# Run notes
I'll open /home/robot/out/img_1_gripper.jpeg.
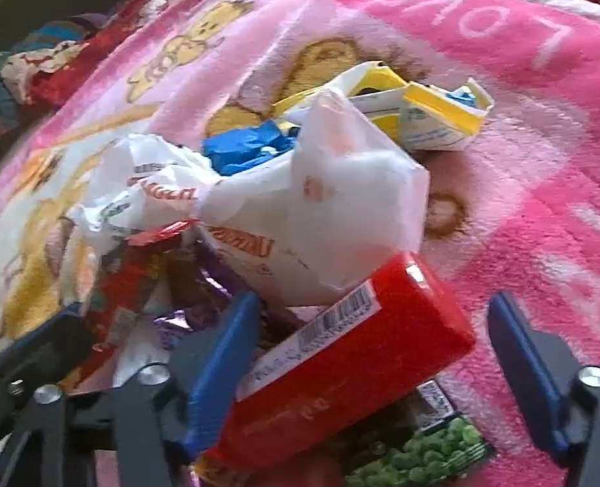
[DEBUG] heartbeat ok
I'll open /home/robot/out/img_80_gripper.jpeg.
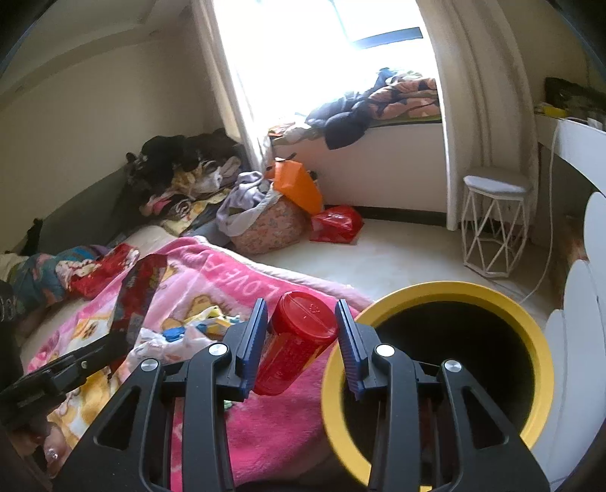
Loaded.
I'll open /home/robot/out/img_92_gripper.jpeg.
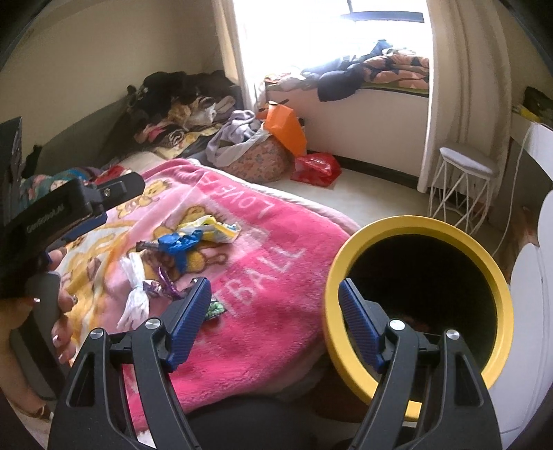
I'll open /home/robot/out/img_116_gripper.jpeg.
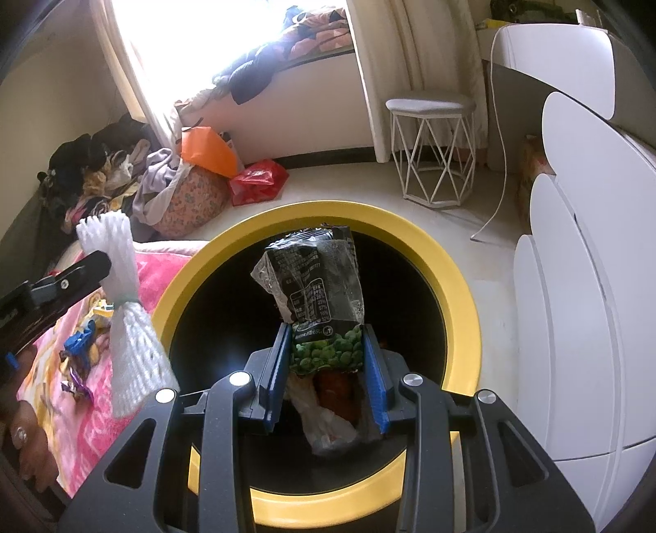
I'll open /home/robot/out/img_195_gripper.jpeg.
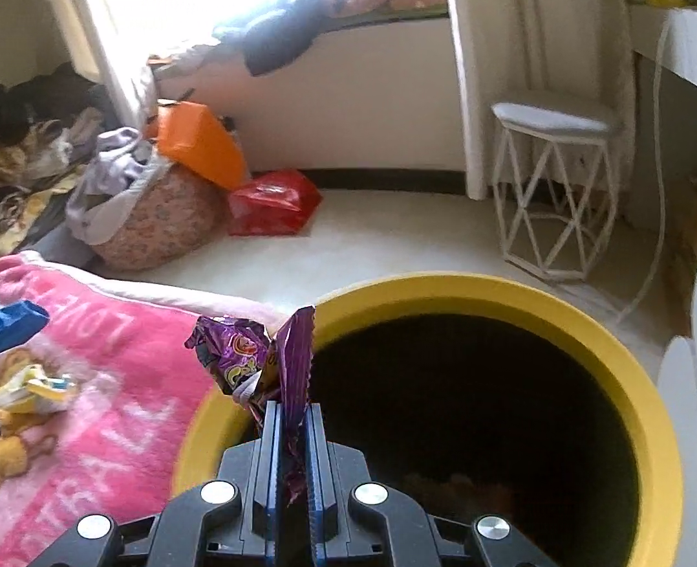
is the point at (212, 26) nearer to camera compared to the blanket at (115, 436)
No
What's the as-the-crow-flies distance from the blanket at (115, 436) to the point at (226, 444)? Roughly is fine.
5 in
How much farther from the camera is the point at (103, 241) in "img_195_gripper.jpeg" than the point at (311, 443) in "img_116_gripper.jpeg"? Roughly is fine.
42 in
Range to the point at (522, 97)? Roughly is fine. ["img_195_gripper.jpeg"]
36 in
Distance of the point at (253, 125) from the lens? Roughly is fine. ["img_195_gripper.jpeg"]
62 in
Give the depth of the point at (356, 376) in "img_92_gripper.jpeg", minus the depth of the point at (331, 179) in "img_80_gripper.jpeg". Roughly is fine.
-59 in
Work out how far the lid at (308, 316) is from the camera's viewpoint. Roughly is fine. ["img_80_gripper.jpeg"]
4 in
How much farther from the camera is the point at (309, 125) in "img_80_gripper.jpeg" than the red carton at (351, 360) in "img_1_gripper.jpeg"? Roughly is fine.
57 in
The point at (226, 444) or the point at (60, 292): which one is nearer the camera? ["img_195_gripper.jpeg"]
The point at (226, 444)
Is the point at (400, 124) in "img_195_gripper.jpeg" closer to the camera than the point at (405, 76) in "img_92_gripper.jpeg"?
No
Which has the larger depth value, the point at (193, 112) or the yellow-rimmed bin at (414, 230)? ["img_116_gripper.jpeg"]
The point at (193, 112)
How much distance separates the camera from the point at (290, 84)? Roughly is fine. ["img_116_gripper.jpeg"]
43 in
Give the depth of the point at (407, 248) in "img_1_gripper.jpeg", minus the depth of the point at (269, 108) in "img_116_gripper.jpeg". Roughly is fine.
-44 in
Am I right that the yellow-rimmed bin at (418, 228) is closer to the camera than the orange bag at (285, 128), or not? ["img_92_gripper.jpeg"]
Yes
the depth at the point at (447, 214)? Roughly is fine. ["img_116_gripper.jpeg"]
37 in
